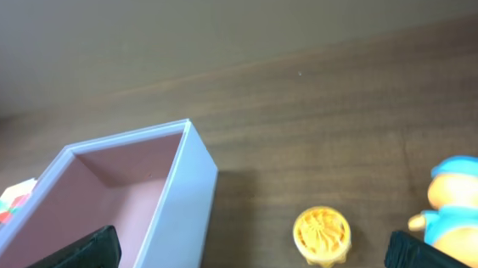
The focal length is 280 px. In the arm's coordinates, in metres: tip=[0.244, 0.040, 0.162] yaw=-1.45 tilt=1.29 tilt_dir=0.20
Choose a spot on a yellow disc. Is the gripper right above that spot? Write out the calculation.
Yellow disc: pixel (322, 232)
Going straight down, the gripper lands: below the picture
Error right in the picture ≈ 0.017 m
Error up in the picture ≈ 0.084 m
Picture right, in the arm's axes = (cos(yaw), sin(yaw)) = (cos(-1.45), sin(-1.45)) = (0.121, -0.993)
Picture up, in the arm's axes = (-sin(yaw), cos(yaw)) = (0.993, 0.121)
Move = error right * picture right + error up * picture up = 0.017 * (0.121, -0.993) + 0.084 * (0.993, 0.121) = (0.085, -0.007) m
Target = tip + move = (0.244, 0.040) + (0.085, -0.007) = (0.329, 0.033) m
Distance to move = sqrt(0.085^2 + (-0.007)^2) = 0.085 m
Lined up (within 0.02 m)? 0.085 >= 0.02, so no
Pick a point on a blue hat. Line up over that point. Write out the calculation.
Blue hat: pixel (459, 164)
Going straight down, the gripper lands: below the picture
Error right in the picture ≈ 0.143 m
Error up in the picture ≈ 0.115 m
Picture right, in the arm's axes = (cos(yaw), sin(yaw)) = (cos(-1.45), sin(-1.45)) = (0.121, -0.993)
Picture up, in the arm's axes = (-sin(yaw), cos(yaw)) = (0.993, 0.121)
Move = error right * picture right + error up * picture up = 0.143 * (0.121, -0.993) + 0.115 * (0.993, 0.121) = (0.131, -0.128) m
Target = tip + move = (0.244, 0.040) + (0.131, -0.128) = (0.375, -0.088) m
Distance to move = sqrt(0.131^2 + (-0.128)^2) = 0.183 m
Already lined up (within 0.02 m)? 0.183 >= 0.02, so no
